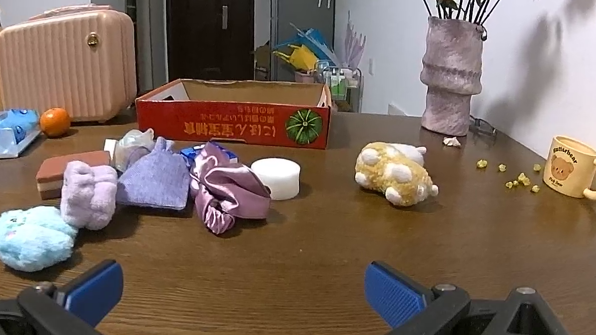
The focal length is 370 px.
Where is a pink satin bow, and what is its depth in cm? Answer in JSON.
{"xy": [226, 190], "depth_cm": 37.3}
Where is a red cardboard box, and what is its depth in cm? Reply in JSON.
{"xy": [284, 114], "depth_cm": 58.1}
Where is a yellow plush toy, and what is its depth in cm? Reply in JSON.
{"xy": [384, 168], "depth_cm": 42.1}
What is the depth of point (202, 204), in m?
0.37
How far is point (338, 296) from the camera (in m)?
0.28
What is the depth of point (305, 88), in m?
0.78
